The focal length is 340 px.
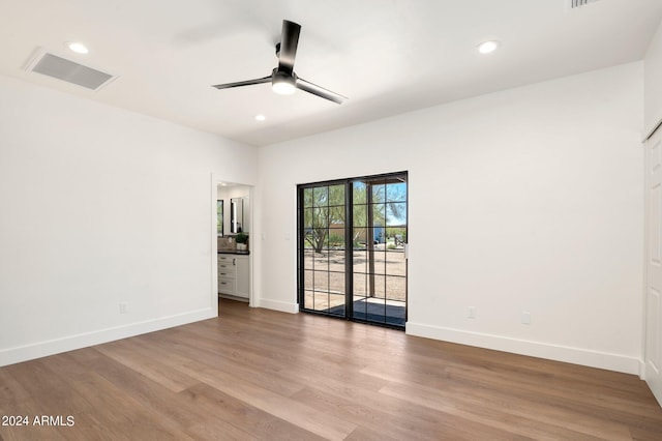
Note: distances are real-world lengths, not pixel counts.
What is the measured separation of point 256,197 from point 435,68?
12.4 feet

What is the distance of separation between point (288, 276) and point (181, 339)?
1928 mm

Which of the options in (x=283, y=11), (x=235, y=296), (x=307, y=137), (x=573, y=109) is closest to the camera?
(x=283, y=11)

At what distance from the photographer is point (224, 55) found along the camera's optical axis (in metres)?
2.93

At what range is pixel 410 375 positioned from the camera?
3.04m

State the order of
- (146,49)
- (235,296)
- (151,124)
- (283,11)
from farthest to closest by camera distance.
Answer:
(235,296)
(151,124)
(146,49)
(283,11)

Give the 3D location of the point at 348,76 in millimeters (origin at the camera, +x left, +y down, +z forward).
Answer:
(-168, -1423, 3320)

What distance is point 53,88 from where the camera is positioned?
3607 millimetres

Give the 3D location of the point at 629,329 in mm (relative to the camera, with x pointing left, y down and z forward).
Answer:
(-2705, 989, 3053)

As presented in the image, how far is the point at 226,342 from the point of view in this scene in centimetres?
399

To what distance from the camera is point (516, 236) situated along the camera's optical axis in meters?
3.60

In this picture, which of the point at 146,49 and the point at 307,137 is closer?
the point at 146,49

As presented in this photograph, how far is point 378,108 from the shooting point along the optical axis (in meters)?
4.19

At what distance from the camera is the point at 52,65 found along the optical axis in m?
3.11

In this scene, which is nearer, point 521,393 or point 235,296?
point 521,393

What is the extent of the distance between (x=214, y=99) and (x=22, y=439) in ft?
11.0

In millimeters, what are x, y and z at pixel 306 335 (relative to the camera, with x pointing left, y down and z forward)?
(305, 1446, 4223)

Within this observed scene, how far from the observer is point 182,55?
2.92 meters

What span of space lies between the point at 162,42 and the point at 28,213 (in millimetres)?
2335

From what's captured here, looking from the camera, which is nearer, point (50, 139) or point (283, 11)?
point (283, 11)

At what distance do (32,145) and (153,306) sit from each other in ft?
7.50

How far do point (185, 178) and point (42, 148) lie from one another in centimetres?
163

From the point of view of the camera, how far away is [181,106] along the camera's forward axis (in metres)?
4.08
